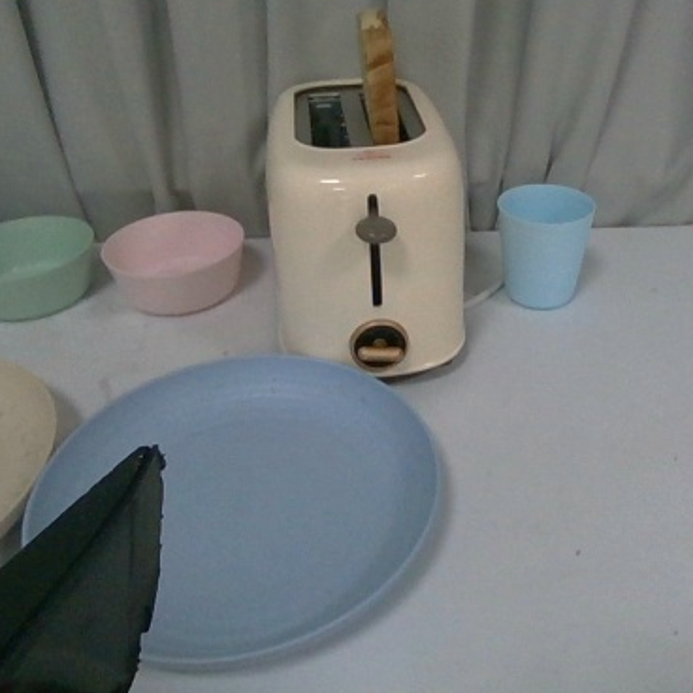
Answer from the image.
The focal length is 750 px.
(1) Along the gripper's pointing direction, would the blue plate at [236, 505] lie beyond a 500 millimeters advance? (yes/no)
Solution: no
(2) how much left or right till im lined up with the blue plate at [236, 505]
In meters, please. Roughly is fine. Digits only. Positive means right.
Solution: -0.09
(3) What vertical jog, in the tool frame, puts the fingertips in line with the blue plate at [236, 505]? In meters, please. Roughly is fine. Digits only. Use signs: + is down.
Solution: 0.26
